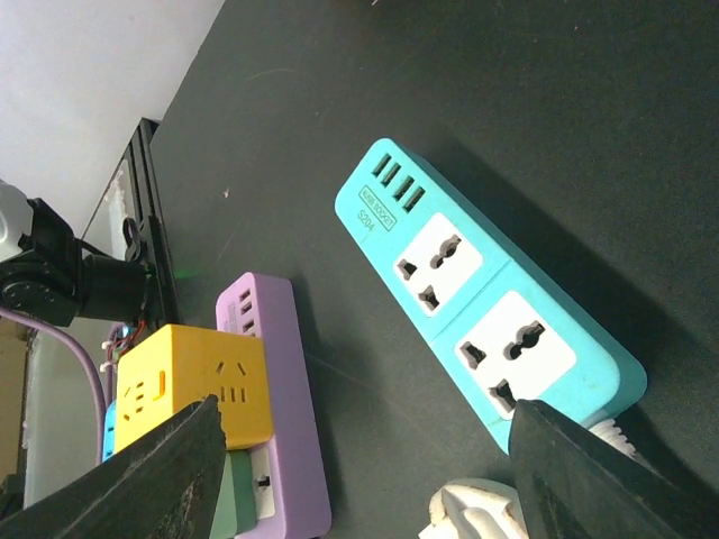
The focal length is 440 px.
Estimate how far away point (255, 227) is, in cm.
35.2
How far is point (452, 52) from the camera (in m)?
0.24
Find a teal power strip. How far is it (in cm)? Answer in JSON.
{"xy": [508, 334], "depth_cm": 15.6}
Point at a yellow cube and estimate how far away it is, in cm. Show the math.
Pixel: (185, 364)
Endpoints: (117, 389), (267, 386)
Size in pixels = √((267 - 117)² + (389 - 386)²) = 150 px
Real size ≈ 8.0 cm
Distance from the camera = focal length · real size / size in pixels = 440 · 8.0 / 150 = 23.5 cm
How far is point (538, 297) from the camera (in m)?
0.15
